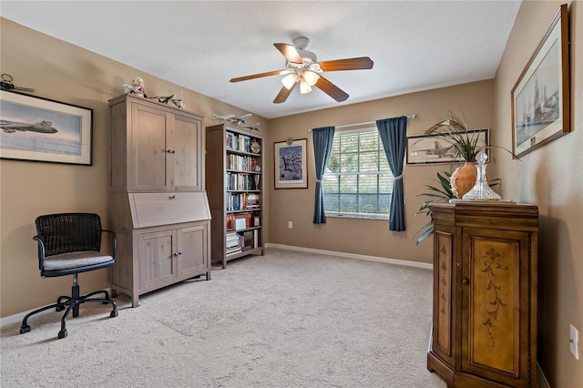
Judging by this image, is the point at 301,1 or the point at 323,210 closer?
the point at 301,1

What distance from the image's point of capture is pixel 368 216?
165 inches

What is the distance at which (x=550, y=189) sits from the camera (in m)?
1.45

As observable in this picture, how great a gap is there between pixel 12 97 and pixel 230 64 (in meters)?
1.95

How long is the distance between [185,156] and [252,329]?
2.10 metres

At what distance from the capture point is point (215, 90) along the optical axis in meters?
3.84

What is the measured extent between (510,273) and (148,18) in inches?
122

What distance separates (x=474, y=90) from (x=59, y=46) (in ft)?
15.4

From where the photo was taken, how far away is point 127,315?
2.36 m

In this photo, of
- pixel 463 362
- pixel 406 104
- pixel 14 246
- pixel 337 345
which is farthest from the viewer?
pixel 406 104

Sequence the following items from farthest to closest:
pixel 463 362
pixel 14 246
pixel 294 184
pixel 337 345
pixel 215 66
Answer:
1. pixel 294 184
2. pixel 215 66
3. pixel 14 246
4. pixel 337 345
5. pixel 463 362

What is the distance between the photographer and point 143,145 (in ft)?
8.99

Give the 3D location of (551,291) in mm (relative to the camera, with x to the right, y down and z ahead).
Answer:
(1390, 523, 1423)

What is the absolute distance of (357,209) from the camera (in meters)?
4.36

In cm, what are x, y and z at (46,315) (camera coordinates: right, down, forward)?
(-218, 108, 237)

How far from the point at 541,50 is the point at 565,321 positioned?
1.47 m

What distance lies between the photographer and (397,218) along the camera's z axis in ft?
12.7

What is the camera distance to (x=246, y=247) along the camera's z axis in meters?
4.32

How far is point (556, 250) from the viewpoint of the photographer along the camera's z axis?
1.38m

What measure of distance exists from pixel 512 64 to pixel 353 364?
2821 mm

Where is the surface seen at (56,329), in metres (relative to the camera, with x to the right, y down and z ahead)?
(-1.88, 1.08, 2.12)

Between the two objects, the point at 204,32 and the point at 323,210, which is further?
the point at 323,210

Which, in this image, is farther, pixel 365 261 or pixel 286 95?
pixel 365 261
